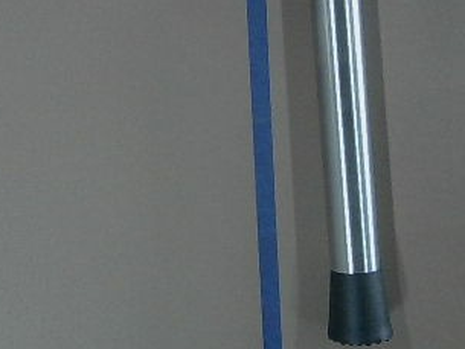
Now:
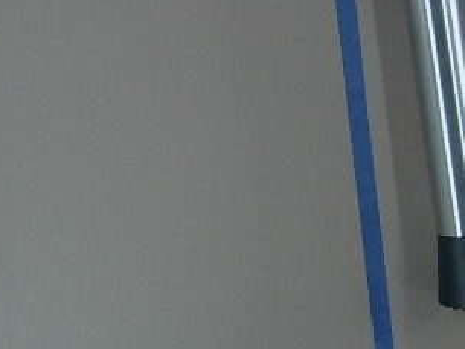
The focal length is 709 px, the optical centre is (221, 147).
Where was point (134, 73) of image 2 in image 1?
[43, 92]
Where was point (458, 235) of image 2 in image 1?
[349, 272]
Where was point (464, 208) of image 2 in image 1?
[357, 245]
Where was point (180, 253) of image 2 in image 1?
[77, 276]
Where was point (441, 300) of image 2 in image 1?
[330, 335]
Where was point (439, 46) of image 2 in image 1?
[343, 88]
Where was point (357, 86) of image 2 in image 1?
[263, 120]
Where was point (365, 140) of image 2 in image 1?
[268, 174]
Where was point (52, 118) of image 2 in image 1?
out of view
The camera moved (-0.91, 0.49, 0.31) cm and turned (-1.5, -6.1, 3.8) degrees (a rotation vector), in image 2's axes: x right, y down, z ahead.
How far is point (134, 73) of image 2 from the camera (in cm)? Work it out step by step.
Same point in image 1: (43, 92)
Lens distortion: small
With the camera's turn undone = (43, 92) rotated by (1.5, 6.1, -3.8) degrees = (117, 84)
Parallax in x = 117 - 134 = -17 px
Pixels from centre = 117 - 221 = -104 px
Depth = (focal length · move right - pixels from centre · move ahead) / parallax = (709 · (-0.91) - (-104) · 0.31) / (-17) = (-645.19 - (-32.24)) / (-17) = -612.95 / (-17) = 36.1 cm
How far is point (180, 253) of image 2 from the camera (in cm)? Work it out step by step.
Same point in image 1: (77, 276)
Lens distortion: small
With the camera's turn undone = (77, 276) rotated by (1.5, 6.1, -3.8) degrees = (163, 262)
Parallax in x = 163 - 180 = -17 px
Pixels from centre = 163 - 221 = -58 px
Depth = (focal length · move right - pixels from centre · move ahead) / parallax = (709 · (-0.91) - (-58) · 0.31) / (-17) = (-645.19 - (-17.98)) / (-17) = -627.21 / (-17) = 36.9 cm
